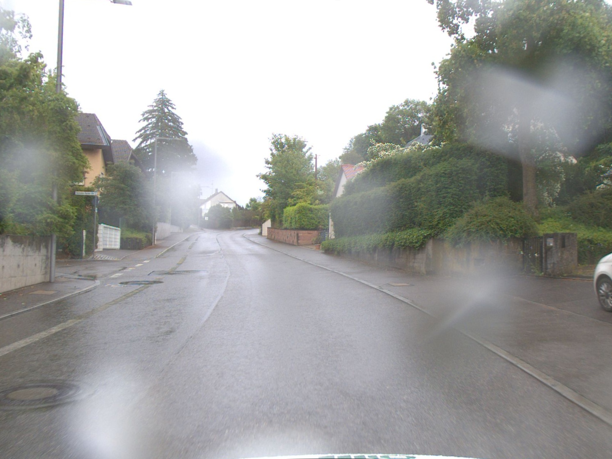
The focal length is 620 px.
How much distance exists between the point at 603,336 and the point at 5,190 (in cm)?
1240

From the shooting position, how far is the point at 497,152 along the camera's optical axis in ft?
65.7

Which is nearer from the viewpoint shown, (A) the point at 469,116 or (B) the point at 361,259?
(A) the point at 469,116

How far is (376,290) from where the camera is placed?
580 inches

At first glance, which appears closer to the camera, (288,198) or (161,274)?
(161,274)

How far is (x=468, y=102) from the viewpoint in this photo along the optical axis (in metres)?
19.7

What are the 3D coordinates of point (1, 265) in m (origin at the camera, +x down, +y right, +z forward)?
(0.80, -7.08, 14.75)

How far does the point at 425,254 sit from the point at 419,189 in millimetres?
3032

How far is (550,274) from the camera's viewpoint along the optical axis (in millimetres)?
15785

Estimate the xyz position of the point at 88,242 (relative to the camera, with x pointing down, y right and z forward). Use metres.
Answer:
(0.58, -10.54, 30.51)

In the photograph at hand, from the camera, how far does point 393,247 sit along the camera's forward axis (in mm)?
24479

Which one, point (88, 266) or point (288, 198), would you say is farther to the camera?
point (288, 198)

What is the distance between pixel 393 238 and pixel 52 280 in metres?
12.2

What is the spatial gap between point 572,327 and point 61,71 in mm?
15656

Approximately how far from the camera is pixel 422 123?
3497 centimetres

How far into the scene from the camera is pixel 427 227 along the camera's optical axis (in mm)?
22007

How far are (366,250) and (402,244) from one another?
19.9ft

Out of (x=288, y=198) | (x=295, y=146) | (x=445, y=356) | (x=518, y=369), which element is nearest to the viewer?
(x=518, y=369)

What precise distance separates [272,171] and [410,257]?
43126 millimetres

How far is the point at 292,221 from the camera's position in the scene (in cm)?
5652

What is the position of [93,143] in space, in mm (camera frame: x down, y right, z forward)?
(-7888, -20424, 60417)

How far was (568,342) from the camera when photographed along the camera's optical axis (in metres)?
7.57

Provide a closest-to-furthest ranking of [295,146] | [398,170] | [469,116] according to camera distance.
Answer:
[469,116] → [398,170] → [295,146]
